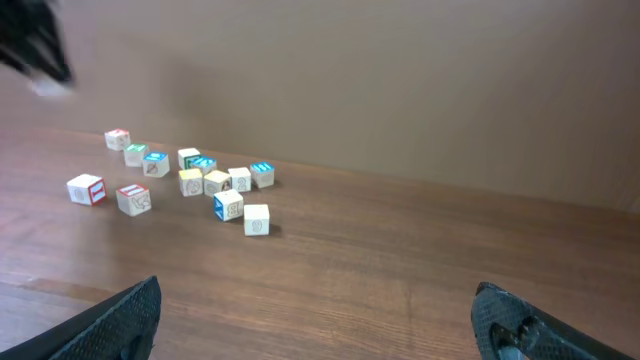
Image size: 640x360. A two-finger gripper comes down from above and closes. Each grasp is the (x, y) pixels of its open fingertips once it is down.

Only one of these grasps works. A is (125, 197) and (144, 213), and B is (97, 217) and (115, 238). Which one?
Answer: A

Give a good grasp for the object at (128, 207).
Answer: [[110, 208], [154, 197]]

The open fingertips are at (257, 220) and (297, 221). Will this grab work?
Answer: No

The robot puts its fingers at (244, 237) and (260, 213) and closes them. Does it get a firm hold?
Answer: Yes

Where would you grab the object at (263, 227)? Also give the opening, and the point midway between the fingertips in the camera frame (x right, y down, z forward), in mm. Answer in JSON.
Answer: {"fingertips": [[227, 227], [283, 223]], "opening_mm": 72, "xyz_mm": [-79, 60, 425]}

